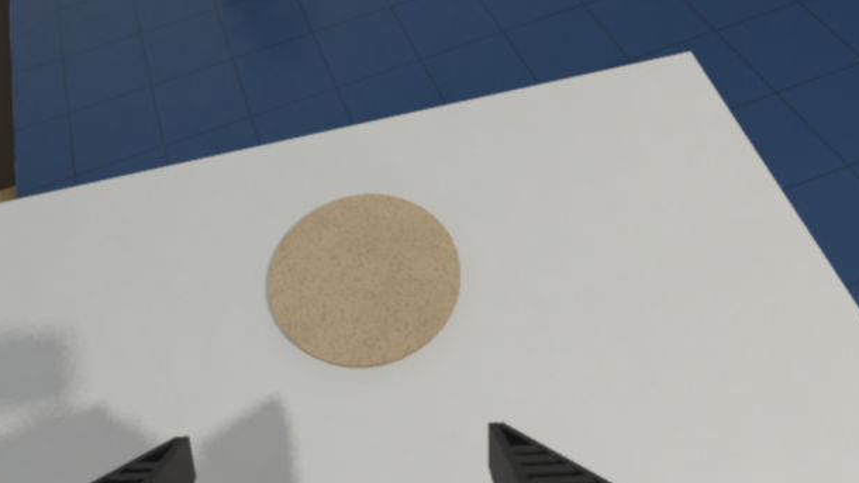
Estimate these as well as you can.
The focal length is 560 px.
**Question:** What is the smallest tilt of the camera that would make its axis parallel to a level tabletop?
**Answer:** 58°

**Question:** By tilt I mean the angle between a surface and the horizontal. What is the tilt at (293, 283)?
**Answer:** 0°

